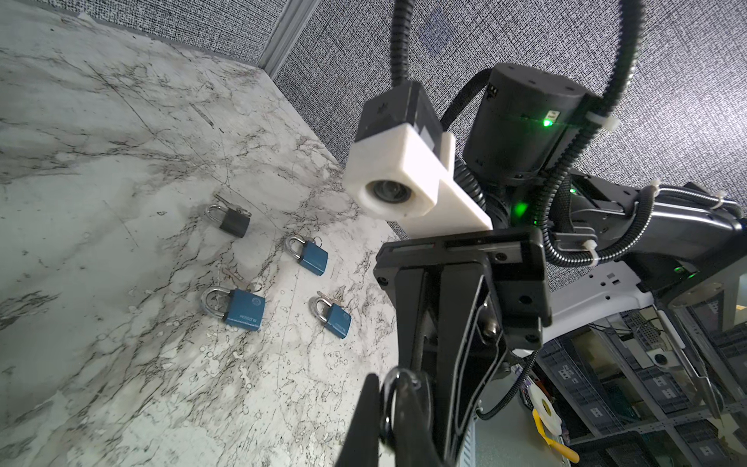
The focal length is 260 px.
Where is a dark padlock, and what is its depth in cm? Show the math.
Location: (234, 224)
Edges: (209, 206), (247, 227)
Apparent size = √((247 - 209)² + (227 - 206)²) = 43 px
Physical size ≈ 5.3 cm
Distance from the camera = focal length · physical size / apparent size = 260 · 5.3 / 43 = 32.0 cm
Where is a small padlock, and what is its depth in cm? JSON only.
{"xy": [245, 310], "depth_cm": 28.2}
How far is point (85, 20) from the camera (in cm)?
34.9
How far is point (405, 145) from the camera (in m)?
0.10
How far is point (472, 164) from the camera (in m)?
0.20
